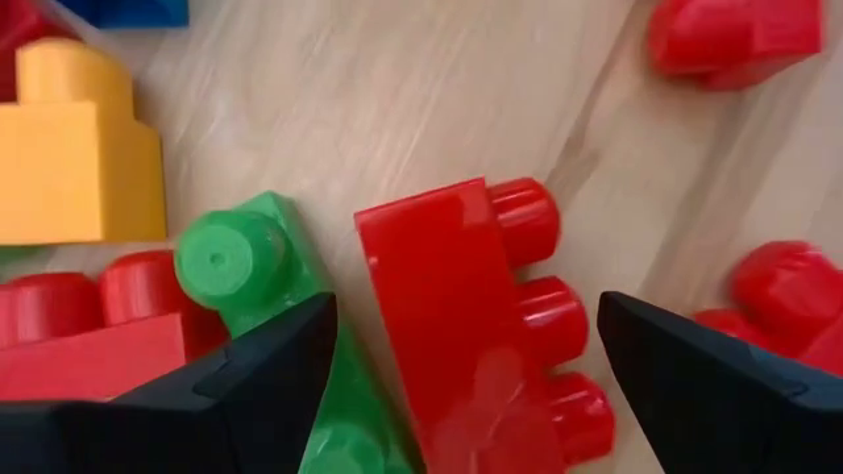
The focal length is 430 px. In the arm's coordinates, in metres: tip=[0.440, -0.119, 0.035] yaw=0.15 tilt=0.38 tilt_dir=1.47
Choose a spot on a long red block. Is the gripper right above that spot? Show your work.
Long red block: at (455, 316)
Where the gripper would land: (459, 311)
Offset right in the picture ≈ -0.001 m
Offset up in the picture ≈ -0.001 m
Picture right, in the arm's axes = (cos(yaw), sin(yaw)) = (cos(0.15), sin(0.15)) = (0.989, 0.149)
Picture up, in the arm's axes = (-sin(yaw), cos(yaw)) = (-0.149, 0.989)
Move = offset right * picture right + offset up * picture up = -0.001 * (0.989, 0.149) + (-0.001) * (-0.149, 0.989) = (-0.001, -0.001) m
Goal = tip + move = (0.440, -0.119) + (-0.001, -0.001) = (0.439, -0.120) m
Length of the move = sqrt((-0.001)^2 + (-0.001)^2) = 0.001 m
Lined up (within 0.02 m)? 0.001 < 0.02, so yes
